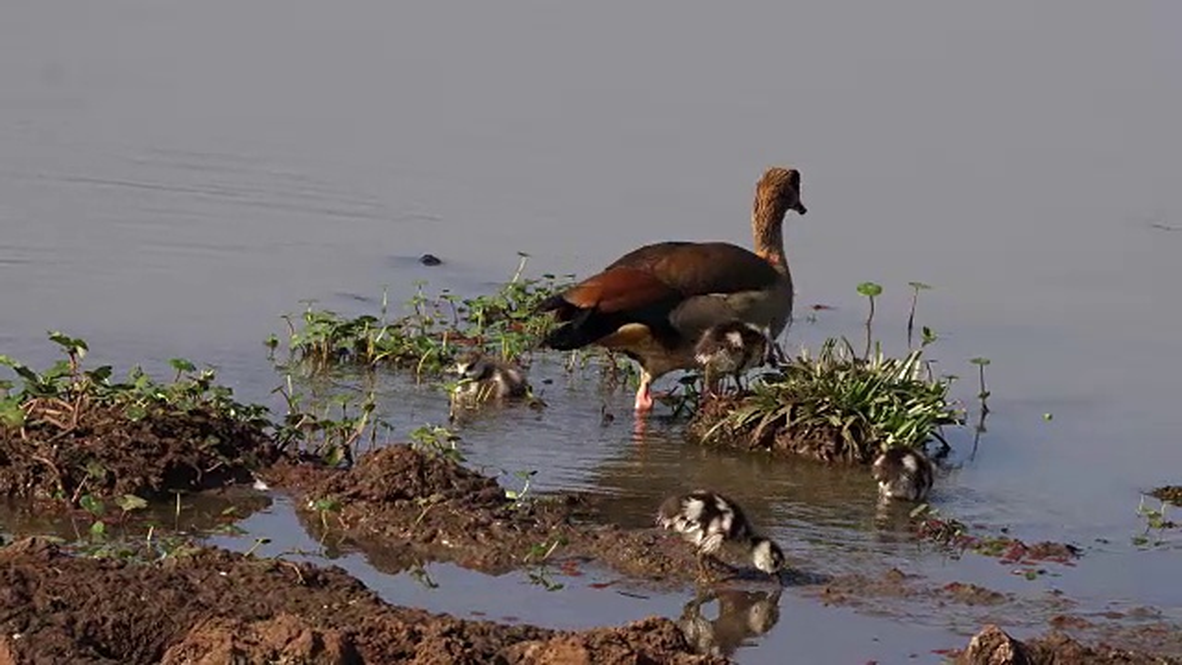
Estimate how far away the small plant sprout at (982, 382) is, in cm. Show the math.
Opposite edges: (975, 357), (986, 415)
True span ≈ 25.9 cm
Span in pixels = √((986 − 975)² + (415 − 357)²) = 59 px
Focal length ≈ 4840 px
Distance from the camera = focal length × true span / span in pixels = 4840 × 25.9 / 59 = 2124.7 cm
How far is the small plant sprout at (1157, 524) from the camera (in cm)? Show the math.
Opposite edges: (1146, 494), (1146, 548)
True span ≈ 19.6 cm
Span in pixels = 548 − 494 = 54 px
Distance from the camera = focal length × true span / span in pixels = 4840 × 19.6 / 54 = 1756.7 cm
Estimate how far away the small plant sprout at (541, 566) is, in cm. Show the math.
Opposite edges: (547, 540), (547, 591)
True span ≈ 15.5 cm
Span in pixels = 591 − 540 = 51 px
Distance from the camera = focal length × true span / span in pixels = 4840 × 15.5 / 51 = 1471.0 cm
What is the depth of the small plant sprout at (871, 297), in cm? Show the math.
Opposite edges: (860, 282), (870, 357)
True span ≈ 31.9 cm
Span in pixels = √((870 − 860)² + (357 − 282)²) = 76 px
Distance from the camera = focal length × true span / span in pixels = 4840 × 31.9 / 76 = 2031.5 cm
